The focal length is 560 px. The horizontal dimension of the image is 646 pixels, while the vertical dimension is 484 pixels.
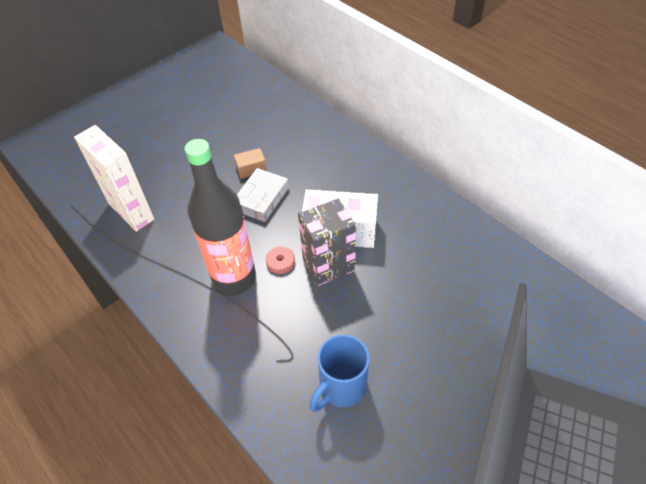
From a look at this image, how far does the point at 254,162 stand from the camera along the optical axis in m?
1.065

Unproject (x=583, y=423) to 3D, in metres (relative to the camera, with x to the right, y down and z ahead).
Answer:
(0.360, 0.250, 0.773)

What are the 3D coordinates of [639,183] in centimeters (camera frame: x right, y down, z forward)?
(47.3, -8.7, 83.8)

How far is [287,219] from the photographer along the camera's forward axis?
1021 millimetres

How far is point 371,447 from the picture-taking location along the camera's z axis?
774mm

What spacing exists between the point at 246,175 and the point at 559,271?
591mm

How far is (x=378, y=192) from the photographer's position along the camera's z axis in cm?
105.3

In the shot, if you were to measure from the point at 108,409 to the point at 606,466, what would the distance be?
1.249 m

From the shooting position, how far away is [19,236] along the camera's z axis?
1.891 m

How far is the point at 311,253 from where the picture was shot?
87.4 centimetres

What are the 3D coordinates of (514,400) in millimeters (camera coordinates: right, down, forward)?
(248, 206, 725)

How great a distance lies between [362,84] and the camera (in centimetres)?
120.9

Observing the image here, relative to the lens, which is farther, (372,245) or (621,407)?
(372,245)

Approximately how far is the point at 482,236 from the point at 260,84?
60.9 cm

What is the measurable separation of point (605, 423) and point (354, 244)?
434mm

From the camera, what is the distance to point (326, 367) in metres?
0.829

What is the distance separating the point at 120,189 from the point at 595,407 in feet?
2.628

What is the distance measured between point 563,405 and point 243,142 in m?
0.754

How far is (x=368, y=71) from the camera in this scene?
1169mm
